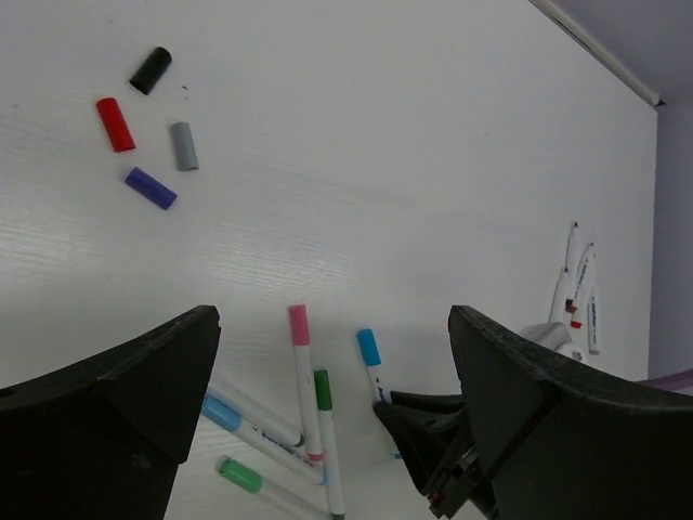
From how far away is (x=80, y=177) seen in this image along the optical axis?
0.25 m

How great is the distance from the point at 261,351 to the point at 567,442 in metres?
0.26

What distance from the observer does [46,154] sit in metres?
0.24

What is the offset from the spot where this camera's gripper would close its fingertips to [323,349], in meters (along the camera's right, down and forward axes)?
(-0.015, 0.051, 0.191)

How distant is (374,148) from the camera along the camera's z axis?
14.72 inches

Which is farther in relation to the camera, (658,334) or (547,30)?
(658,334)

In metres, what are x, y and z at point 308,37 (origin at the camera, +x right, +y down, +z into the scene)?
(-0.033, -0.183, 0.338)

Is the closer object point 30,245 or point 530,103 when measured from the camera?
point 30,245

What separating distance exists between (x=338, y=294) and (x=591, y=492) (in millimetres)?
288

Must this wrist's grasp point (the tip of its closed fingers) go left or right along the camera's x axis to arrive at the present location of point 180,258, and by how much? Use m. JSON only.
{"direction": "left", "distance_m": 0.106}

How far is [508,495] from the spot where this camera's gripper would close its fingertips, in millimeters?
77

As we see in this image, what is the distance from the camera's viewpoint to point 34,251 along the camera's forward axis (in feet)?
0.77

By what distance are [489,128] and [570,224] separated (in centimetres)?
19.1

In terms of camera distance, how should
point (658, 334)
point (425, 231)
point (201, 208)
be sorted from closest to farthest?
point (201, 208)
point (425, 231)
point (658, 334)

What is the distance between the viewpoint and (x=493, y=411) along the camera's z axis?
10.5 cm

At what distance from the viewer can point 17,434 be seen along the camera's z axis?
6.0 centimetres

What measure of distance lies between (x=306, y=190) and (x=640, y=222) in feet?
2.02

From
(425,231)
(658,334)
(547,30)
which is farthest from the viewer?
(658,334)

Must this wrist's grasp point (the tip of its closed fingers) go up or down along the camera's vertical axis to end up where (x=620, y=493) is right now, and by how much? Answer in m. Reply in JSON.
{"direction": "down", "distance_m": 0.016}

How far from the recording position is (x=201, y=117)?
28.9 cm

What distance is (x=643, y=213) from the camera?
2.266 ft

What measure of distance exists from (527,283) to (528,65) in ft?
0.88

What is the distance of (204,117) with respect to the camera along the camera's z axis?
0.29 m

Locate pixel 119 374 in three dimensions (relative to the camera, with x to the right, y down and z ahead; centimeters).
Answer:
(-4.7, 2.2, 8.7)

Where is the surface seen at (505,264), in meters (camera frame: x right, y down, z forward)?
(0.175, -0.001, 0.477)

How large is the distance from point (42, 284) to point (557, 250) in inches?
21.00
